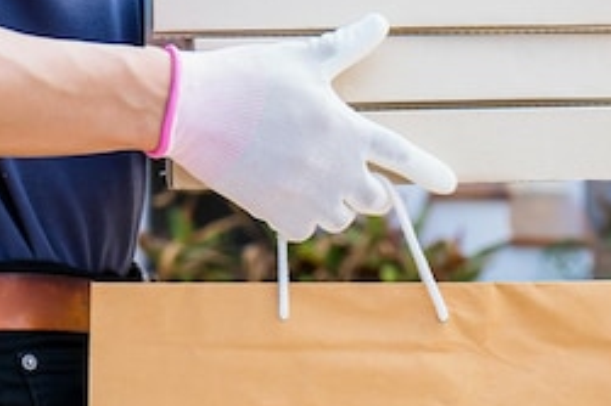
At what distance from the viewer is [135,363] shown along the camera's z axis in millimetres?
1607

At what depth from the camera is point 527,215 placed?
8435 mm

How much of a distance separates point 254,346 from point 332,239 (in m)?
5.66

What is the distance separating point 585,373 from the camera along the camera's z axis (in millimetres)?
1611

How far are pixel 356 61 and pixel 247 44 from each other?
8 centimetres

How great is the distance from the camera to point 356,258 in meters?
7.07

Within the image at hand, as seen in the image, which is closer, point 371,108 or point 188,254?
point 371,108

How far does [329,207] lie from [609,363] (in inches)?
8.6

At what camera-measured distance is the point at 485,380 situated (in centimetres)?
160

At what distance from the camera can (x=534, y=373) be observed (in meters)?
1.61

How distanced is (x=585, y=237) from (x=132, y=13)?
627cm

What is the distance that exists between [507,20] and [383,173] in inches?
5.6

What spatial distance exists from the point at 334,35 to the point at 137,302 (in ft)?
0.74

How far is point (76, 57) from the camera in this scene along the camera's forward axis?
5.10 ft

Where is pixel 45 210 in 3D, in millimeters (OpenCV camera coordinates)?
(-184, 5, 1697)

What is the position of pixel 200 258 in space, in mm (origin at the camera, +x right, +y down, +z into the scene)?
(-321, 173, 7349)

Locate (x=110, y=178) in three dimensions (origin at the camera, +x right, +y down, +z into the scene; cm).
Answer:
(-14, -2, 174)

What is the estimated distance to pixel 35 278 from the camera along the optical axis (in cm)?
170

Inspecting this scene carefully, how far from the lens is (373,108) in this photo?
5.46ft
